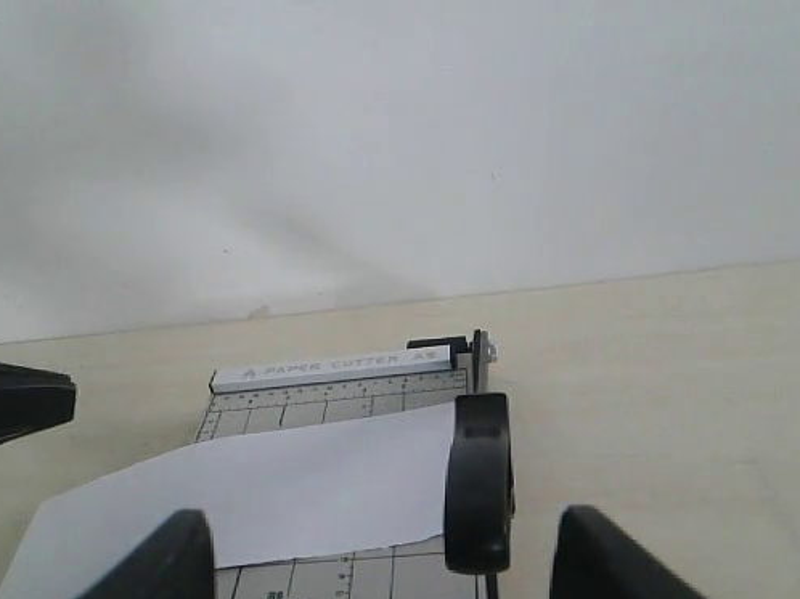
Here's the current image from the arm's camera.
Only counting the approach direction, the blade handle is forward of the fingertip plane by ten centimetres.
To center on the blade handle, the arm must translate right.
